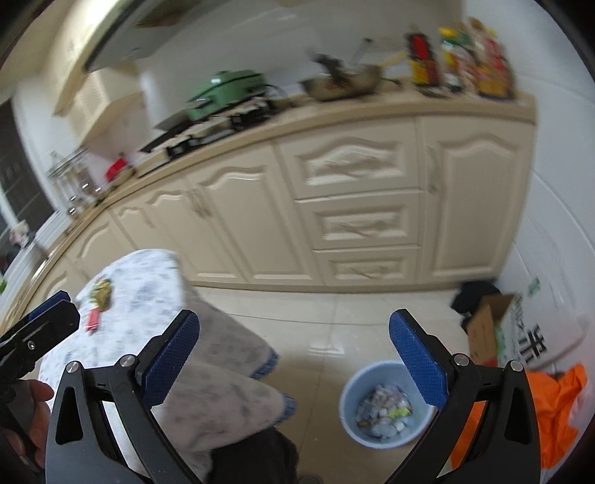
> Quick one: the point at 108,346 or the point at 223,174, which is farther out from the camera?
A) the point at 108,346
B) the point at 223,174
B
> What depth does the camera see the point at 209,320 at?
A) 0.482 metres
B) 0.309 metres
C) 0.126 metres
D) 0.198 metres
B
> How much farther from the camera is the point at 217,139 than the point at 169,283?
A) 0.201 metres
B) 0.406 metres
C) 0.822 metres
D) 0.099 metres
B
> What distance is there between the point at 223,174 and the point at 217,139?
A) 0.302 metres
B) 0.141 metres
B
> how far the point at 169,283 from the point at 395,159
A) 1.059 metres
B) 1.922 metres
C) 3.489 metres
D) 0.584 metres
D
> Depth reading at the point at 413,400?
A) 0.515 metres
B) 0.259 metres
A
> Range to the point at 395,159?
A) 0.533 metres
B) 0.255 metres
A
